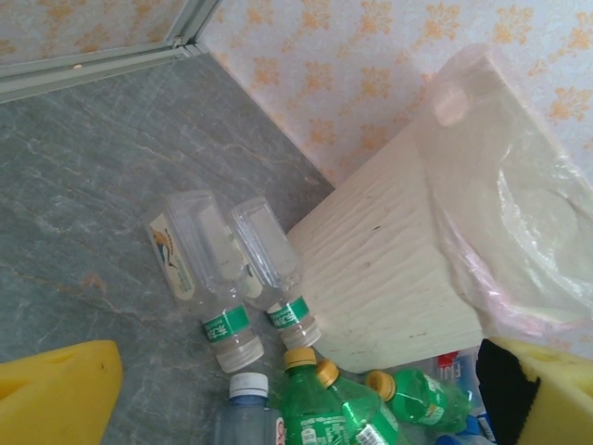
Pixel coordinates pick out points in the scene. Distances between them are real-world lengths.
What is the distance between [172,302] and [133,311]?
36mm

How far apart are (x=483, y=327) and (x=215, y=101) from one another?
1.505ft

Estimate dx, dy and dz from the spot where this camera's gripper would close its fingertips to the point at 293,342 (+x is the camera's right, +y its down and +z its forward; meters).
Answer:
(0.000, 0.086, 0.275)

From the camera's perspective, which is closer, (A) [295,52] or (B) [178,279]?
(B) [178,279]

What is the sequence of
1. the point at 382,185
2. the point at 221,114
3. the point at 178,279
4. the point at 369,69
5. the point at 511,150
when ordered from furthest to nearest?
the point at 369,69 → the point at 221,114 → the point at 382,185 → the point at 178,279 → the point at 511,150

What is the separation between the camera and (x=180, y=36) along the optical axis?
0.617 metres

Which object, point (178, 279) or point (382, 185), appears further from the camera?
point (382, 185)

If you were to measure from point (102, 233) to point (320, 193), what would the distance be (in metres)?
0.370

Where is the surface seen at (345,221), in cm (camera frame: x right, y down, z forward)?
(5.5, -0.2, 37.5)

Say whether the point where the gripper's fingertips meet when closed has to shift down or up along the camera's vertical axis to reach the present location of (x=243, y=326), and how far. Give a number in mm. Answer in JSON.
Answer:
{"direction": "down", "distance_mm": 56}

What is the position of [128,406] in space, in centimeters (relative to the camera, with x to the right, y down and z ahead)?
(-12.0, 13.4, 26.5)

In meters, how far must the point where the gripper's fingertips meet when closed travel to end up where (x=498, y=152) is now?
0.234

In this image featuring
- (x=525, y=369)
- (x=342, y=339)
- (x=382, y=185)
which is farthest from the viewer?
(x=342, y=339)

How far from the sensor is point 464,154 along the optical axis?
0.276 m

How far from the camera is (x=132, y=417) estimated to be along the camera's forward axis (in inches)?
10.37

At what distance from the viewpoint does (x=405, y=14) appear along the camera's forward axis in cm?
53.4

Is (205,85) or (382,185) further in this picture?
(205,85)

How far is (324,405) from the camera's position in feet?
1.031

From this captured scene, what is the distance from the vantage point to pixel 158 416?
0.903ft

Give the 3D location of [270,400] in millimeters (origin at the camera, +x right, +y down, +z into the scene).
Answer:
(-21, 169, 345)

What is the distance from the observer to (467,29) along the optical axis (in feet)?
1.705

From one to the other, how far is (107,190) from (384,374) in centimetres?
35.8

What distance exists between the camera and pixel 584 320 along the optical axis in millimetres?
282

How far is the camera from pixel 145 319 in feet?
1.007

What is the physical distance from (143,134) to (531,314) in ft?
1.381

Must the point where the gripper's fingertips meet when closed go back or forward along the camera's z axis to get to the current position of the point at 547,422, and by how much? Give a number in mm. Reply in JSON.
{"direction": "back", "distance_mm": 25}
